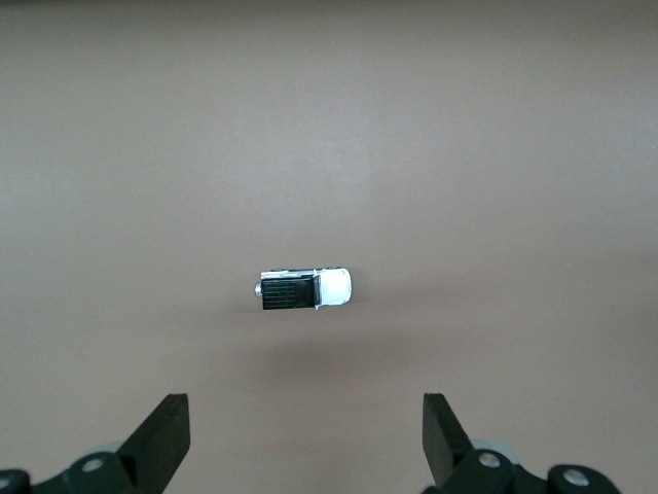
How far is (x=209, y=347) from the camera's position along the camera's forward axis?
23.06 inches

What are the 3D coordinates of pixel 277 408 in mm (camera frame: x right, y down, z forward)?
(-83, 235, 596)

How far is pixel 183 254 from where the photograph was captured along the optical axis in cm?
57.2

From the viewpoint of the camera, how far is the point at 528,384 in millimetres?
598

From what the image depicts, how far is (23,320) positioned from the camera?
22.72 inches

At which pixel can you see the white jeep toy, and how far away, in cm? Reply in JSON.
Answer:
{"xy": [304, 290], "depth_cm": 53.5}

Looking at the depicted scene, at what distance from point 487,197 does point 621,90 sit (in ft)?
0.783

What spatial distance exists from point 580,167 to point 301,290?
435mm

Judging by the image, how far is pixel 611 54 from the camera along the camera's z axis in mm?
553

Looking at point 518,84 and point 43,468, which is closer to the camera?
point 518,84

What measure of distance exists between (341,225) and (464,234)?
0.581ft

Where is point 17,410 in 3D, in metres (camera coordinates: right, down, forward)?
(-0.468, 0.236, 0.590)

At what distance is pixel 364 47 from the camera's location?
1.793 ft

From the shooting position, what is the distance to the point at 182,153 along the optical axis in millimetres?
557

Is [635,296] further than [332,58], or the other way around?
[635,296]

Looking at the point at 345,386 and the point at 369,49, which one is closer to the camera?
the point at 369,49

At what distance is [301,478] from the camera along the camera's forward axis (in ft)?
1.989

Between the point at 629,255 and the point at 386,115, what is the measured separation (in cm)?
41.3
